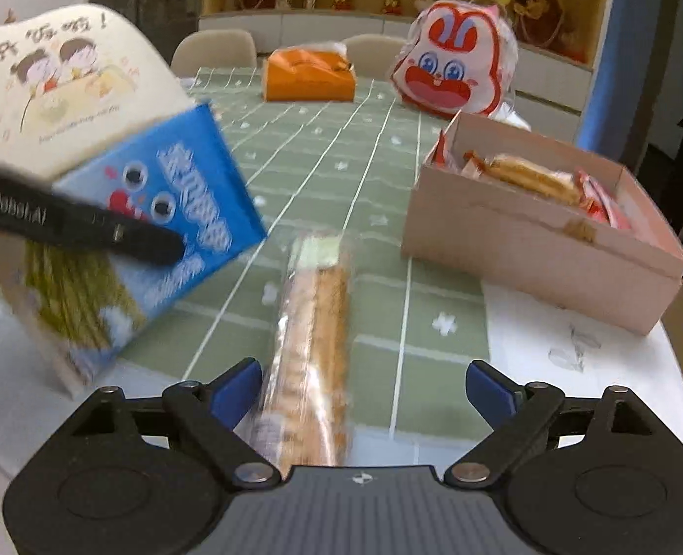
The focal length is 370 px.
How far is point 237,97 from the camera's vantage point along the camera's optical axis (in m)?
0.577

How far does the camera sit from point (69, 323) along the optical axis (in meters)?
0.139

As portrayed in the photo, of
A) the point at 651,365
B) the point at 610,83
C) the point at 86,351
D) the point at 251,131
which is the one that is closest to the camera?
the point at 86,351

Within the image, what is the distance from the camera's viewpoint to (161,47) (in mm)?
1398

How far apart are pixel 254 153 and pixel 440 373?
302 mm

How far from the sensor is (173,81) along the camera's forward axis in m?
0.426

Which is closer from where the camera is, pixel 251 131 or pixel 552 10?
pixel 251 131

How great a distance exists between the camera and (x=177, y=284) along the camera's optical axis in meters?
0.175

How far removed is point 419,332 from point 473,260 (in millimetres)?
69

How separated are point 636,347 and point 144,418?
0.908ft

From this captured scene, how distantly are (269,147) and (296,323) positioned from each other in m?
0.304

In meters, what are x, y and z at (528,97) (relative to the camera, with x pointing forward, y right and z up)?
(1.161, 0.711, 0.701)

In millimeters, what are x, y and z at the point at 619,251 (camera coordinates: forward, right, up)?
(180, 172, 16)

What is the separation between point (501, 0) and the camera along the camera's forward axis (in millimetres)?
1087

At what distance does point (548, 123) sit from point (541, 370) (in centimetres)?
139.6

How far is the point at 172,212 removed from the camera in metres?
0.168

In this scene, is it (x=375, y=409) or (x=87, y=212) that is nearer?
(x=87, y=212)

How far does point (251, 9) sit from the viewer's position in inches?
53.47

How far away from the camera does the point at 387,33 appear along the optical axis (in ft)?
3.816

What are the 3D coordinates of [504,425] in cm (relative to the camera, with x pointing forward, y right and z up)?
(6.9, 3.5, -3.2)

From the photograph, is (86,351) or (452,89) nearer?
(86,351)

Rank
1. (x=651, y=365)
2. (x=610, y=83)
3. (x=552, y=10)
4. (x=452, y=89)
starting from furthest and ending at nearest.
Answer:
(x=610, y=83) → (x=552, y=10) → (x=452, y=89) → (x=651, y=365)

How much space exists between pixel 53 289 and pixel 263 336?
11.0 centimetres
